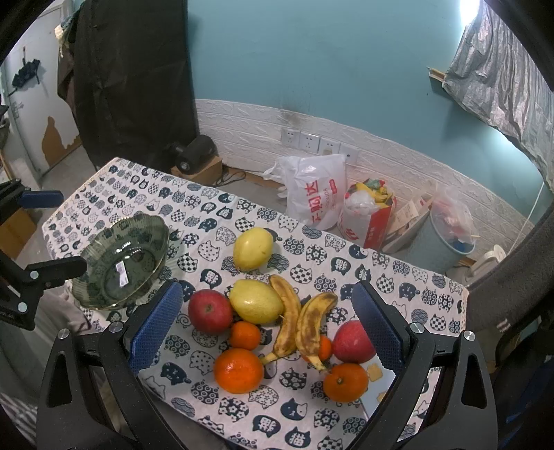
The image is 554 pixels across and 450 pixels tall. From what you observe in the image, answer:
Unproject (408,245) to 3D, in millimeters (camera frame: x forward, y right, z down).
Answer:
(754, 591, 88)

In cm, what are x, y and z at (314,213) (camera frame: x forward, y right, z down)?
(81.1, 18.1, -4.3)

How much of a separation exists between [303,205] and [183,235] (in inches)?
19.80

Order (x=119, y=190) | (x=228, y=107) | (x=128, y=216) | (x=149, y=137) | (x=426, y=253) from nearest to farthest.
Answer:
(x=128, y=216) < (x=119, y=190) < (x=426, y=253) < (x=149, y=137) < (x=228, y=107)

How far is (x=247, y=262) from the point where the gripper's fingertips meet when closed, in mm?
218

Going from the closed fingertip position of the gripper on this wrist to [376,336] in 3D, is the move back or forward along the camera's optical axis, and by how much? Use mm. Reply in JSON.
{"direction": "back", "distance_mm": 49}

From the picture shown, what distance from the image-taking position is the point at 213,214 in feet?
1.442

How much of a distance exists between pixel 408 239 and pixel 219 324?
0.795 metres

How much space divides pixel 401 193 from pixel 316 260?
616mm

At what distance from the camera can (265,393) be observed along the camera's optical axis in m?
0.236

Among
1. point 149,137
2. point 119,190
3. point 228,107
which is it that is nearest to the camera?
point 119,190

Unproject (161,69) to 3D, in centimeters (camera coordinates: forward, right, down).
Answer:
(65.9, -45.7, -66.9)

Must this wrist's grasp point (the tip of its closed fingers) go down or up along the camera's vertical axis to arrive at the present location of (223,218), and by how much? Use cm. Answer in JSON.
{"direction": "up", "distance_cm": 4.8}

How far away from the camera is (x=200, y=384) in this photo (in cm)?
23.3

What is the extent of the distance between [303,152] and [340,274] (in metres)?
0.644

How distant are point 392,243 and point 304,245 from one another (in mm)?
566

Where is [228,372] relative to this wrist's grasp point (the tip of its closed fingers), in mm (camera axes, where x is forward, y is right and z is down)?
(87, -50, 147)

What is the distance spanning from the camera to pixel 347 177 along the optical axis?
2.721ft

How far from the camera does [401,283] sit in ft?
1.110

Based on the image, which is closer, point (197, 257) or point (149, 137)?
point (197, 257)

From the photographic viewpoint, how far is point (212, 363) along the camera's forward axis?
10.42 inches

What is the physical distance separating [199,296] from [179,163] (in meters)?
0.851

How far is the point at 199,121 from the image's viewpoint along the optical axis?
102.1 cm

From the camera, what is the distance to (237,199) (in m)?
0.462

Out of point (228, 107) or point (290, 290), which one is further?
point (228, 107)

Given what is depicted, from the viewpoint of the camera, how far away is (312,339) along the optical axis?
240mm

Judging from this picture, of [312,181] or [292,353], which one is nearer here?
[292,353]
